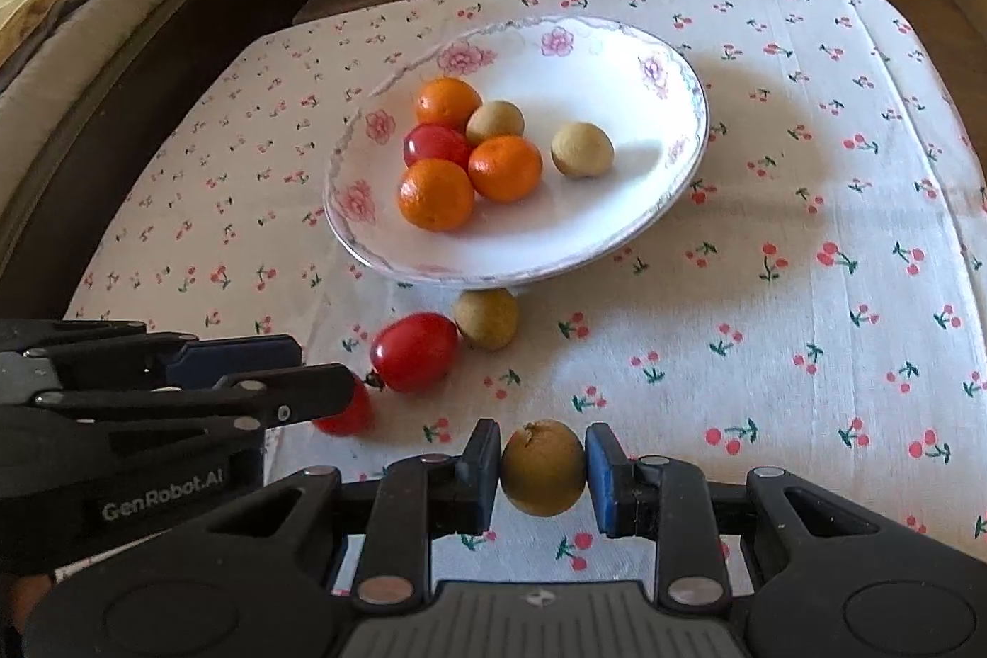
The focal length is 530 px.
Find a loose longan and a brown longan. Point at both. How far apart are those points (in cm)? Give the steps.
Loose longan: pixel (486, 316), depth ≈ 20.6 cm
Brown longan: pixel (542, 468), depth ≈ 12.4 cm
Difference across the image ≈ 4.2 cm
Depth difference = 20.6 − 12.4 = 8.2 cm
Straight-line distance = √(difference across the image² + depth difference²) = √(4.2² + 8.2²) = 9.2 cm
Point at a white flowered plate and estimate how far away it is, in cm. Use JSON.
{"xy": [647, 215], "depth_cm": 19.1}
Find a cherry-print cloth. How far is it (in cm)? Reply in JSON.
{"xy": [852, 259], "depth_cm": 20.0}
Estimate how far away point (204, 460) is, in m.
0.100
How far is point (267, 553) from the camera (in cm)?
5.9
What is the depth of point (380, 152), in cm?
27.0
